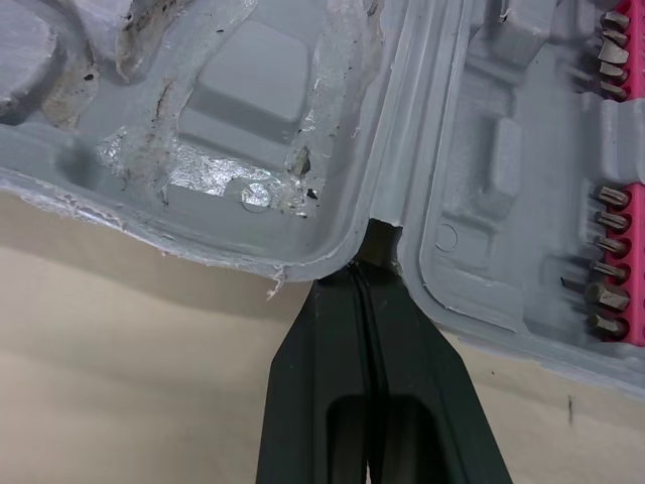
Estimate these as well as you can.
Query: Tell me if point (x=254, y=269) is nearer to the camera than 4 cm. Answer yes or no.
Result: No
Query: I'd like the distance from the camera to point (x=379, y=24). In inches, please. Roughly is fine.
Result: 4 in
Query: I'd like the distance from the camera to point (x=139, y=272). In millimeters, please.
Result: 97 mm
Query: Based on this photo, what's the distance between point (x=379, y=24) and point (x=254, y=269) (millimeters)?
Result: 74 mm
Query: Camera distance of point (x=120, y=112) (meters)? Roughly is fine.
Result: 0.10 m
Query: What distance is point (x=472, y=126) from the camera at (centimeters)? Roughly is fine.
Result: 12 cm
